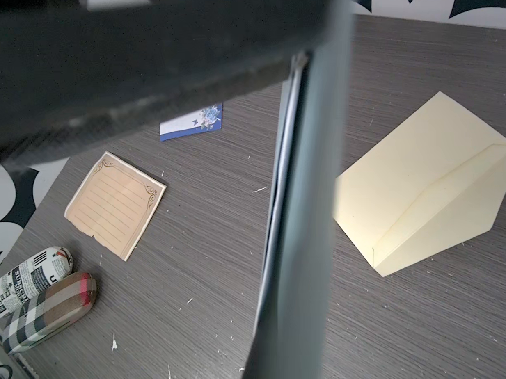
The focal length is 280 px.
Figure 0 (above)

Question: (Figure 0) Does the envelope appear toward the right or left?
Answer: right

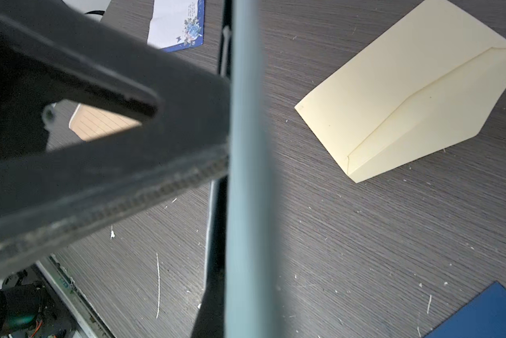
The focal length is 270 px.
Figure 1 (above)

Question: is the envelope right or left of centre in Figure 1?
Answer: right

